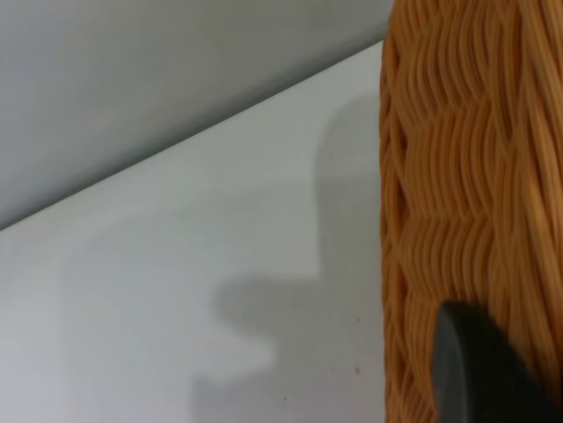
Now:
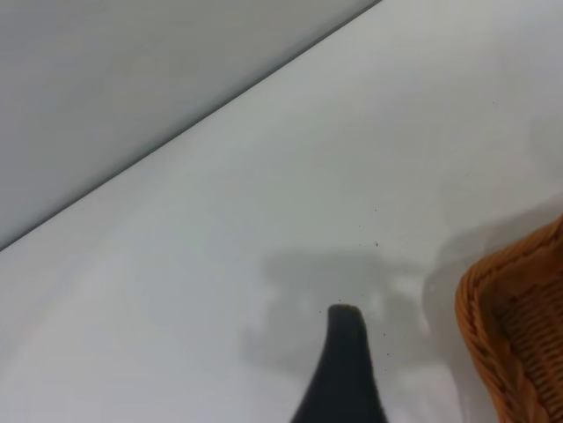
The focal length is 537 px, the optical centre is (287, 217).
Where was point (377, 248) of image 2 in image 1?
[353, 370]
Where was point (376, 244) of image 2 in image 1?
[351, 363]
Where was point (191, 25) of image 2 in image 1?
[113, 26]
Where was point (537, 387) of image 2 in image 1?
out of view
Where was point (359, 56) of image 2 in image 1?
[349, 104]
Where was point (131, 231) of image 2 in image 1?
[4, 308]
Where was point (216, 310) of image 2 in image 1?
out of view
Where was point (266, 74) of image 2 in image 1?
[225, 112]
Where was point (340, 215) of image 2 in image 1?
[306, 315]
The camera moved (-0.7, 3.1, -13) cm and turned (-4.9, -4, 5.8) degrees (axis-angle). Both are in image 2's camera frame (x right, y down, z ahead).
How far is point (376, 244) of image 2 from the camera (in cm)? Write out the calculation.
Same point in image 1: (351, 363)
Lens distortion: small
Corrected for the turn = (351, 363) rotated by (4.9, 4, -5.8) degrees = (400, 307)
Shift in y = 307 - 244 = 63 px
Pixels from centre = 307 - 217 = 90 px
Depth = (focal length × move down - pixels from centre × move ahead) / shift = (537 × 3.1 - 90 × (-13)) / 63 = (1664.7 - (-1170)) / 63 = 2834.7 / 63 = 45.0 cm
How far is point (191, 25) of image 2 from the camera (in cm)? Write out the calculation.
Same point in image 1: (113, 26)
Lens distortion: small
Corrected for the turn = (113, 26) rotated by (4.9, 4, -5.8) degrees = (128, -5)
Shift in x = 128 - 191 = -63 px
Pixels from centre = 128 - 287 = -159 px
Depth = (focal length × move right - pixels from centre × move ahead) / shift = (537 × (-0.7) - (-159) × (-13)) / (-63) = (-375.9 - 2067) / (-63) = -2442.9 / (-63) = 38.8 cm
